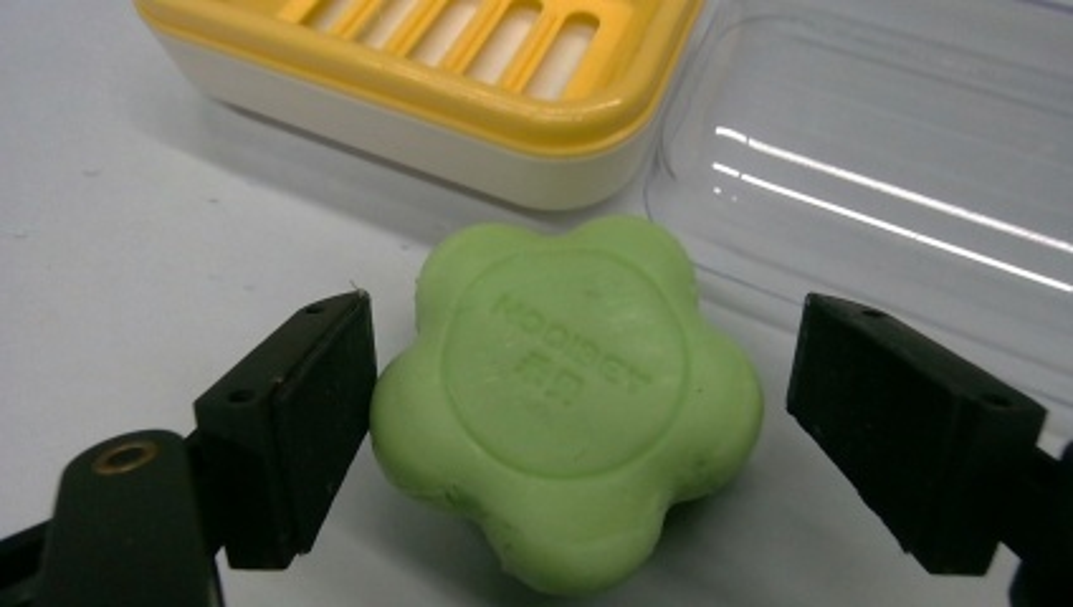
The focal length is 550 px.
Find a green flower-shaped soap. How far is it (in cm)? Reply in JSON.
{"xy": [570, 390], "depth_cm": 8.3}
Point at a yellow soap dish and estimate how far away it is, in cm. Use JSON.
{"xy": [431, 77], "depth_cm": 11.0}
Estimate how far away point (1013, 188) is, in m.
0.14
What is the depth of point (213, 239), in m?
0.14
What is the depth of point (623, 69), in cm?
11.3
